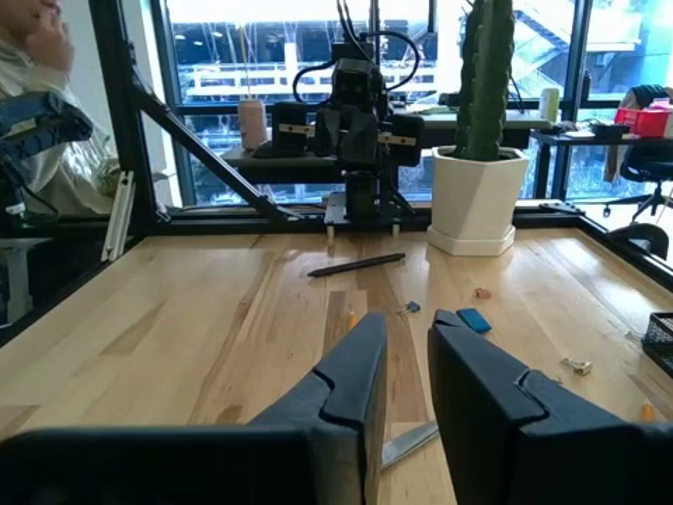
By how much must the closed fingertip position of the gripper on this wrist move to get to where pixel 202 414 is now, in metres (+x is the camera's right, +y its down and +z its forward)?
(-0.122, 0.107, 0.254)

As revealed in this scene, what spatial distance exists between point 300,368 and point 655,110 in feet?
9.790

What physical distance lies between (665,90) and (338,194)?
112.95 inches

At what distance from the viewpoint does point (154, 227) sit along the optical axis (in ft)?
2.562

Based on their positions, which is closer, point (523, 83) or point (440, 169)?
point (440, 169)

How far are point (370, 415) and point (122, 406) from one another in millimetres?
371

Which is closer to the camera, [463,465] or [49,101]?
[463,465]

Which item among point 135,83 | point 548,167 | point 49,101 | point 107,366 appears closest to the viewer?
point 107,366

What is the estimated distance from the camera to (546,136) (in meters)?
2.465

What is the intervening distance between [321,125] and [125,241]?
1.307 ft

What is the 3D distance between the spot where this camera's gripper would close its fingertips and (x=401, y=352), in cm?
33.8

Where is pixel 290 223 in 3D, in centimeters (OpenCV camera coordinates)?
(-7.4, -4.8, 77.2)

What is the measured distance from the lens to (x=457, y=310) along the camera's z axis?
50.8 centimetres

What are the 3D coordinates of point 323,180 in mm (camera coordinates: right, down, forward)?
(-29, -173, 1102)

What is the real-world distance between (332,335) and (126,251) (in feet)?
1.362

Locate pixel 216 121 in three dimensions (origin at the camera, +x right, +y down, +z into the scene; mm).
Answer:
(-883, -975, 3465)

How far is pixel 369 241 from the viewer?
2.368ft

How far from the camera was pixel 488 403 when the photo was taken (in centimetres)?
6.5

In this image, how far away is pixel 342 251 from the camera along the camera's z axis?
2.255 feet

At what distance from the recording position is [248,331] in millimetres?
478

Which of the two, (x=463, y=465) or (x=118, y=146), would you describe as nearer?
(x=463, y=465)

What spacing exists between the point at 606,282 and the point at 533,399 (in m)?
0.592

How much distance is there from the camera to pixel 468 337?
0.087m

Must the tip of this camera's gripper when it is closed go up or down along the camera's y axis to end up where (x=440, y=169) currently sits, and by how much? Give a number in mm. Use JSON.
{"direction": "up", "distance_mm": 139}

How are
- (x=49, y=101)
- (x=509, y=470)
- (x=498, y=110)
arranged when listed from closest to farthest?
(x=509, y=470)
(x=498, y=110)
(x=49, y=101)

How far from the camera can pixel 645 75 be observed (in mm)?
3183

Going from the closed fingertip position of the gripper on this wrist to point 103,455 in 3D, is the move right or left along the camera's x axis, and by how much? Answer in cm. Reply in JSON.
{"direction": "left", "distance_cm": 3.6}
